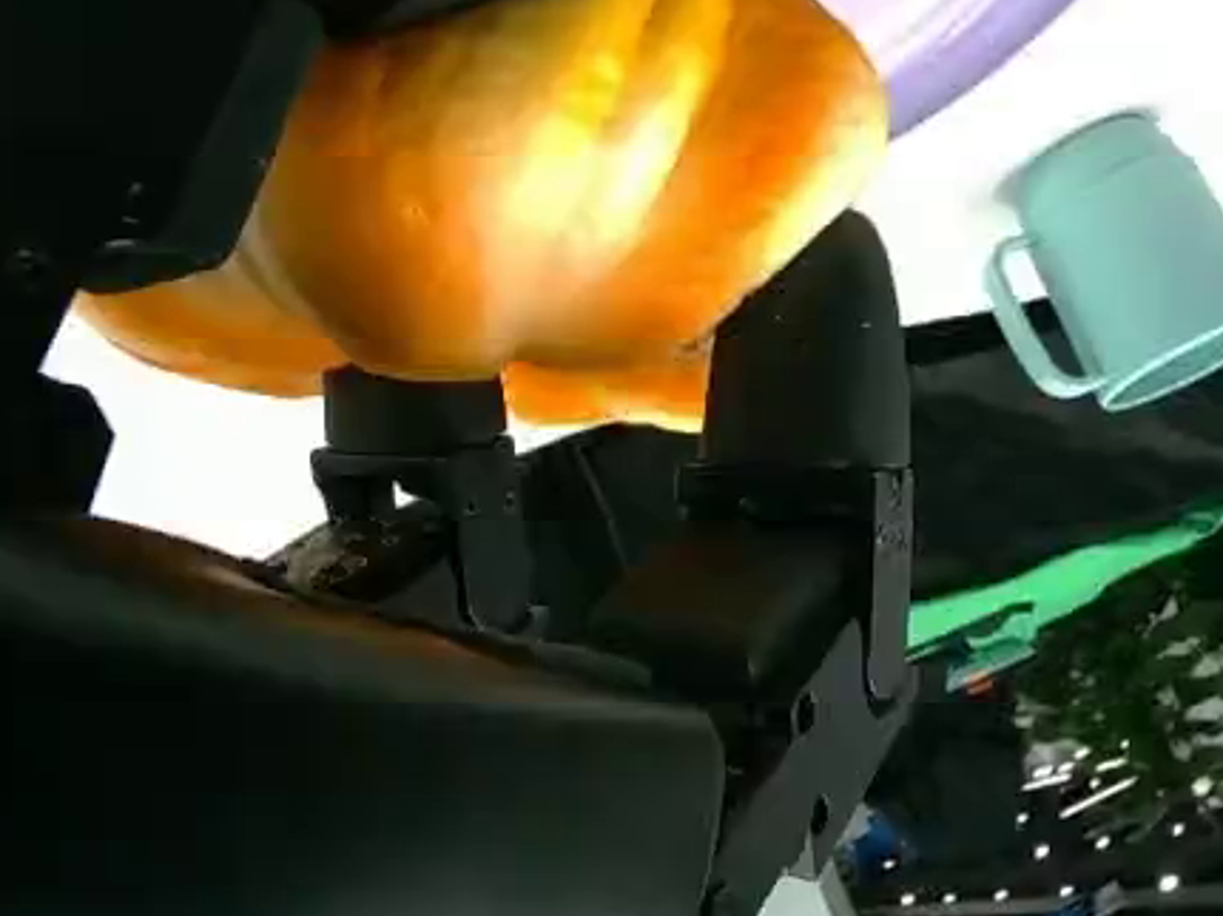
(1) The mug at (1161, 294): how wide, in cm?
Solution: Approximately 9.2 cm.
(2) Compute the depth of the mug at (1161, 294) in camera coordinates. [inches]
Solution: Around 15.6 in.
